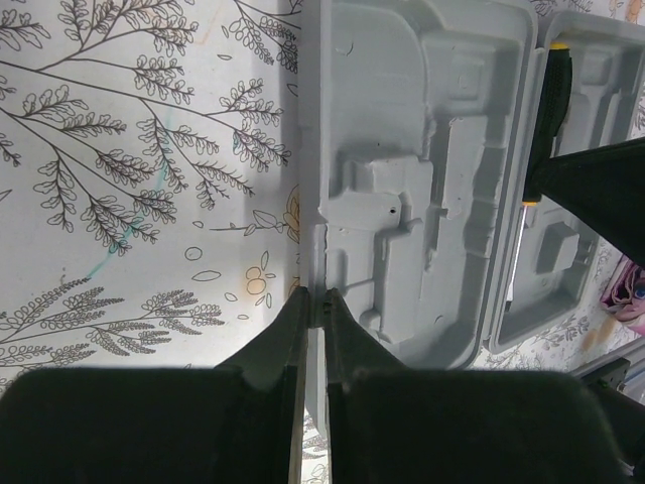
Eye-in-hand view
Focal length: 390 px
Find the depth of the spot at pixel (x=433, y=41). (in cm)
16.9 centimetres

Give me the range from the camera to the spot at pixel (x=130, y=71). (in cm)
12.1 centimetres

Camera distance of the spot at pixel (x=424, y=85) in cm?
17.8 centimetres

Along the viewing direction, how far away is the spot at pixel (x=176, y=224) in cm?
14.4 centimetres

